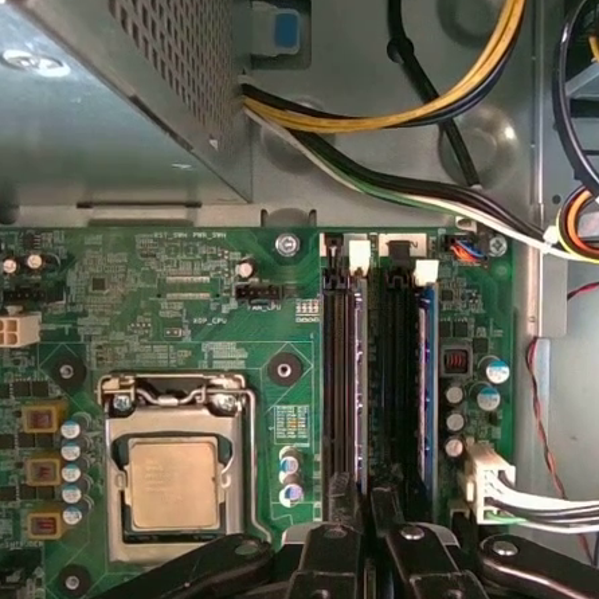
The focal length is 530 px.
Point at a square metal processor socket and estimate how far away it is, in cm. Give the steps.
Pixel: (173, 472)
Edge pixels: (171, 439), (173, 530)
Span in pixels = sqrt((173 - 171)**2 + (530 - 439)**2) = 91 px
Real span ~ 3.2 cm
Distance = focal length * real span / span in pixels = 530 * 3.2 / 91 = 18.6 cm
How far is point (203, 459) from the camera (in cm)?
18.2
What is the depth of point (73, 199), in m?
0.178
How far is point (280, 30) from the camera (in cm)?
19.1
